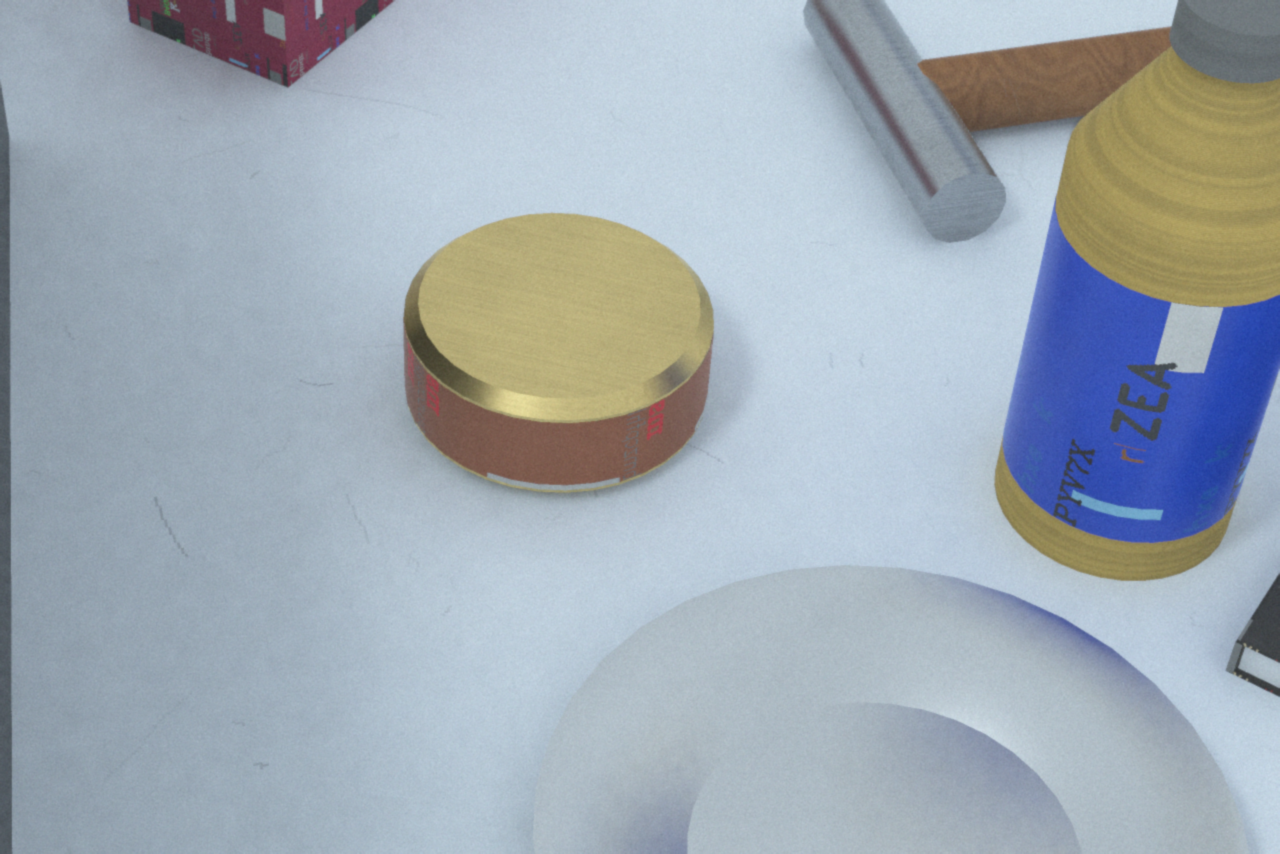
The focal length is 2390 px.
Query: How far is the bottle at pixel (1155, 309) from me, looking through this camera, in cm? No need to be exact. Tell me briefly.
Result: About 57 cm.
Query: How far is the can at pixel (557, 352) from me, looking through this camera, in cm? No need to be exact. Tell me briefly.
Result: About 64 cm.
Query: How far is the spot at (1198, 480) from me, looking through this camera, in cm? No need to be exact. Tell me briefly.
Result: About 61 cm.
Query: How far is the spot at (1044, 195) from me, looking through this camera, in cm? No need to be exact. Tell me briefly.
Result: About 75 cm.
Query: How far is the spot at (15, 322) from me, looking through this camera, in cm? No need to be exact. Tell me briefly.
Result: About 69 cm.
Query: How far is the spot at (1219, 816) from me, looking through this camera, in cm? No need to be exact. Tell me briefly.
Result: About 56 cm.
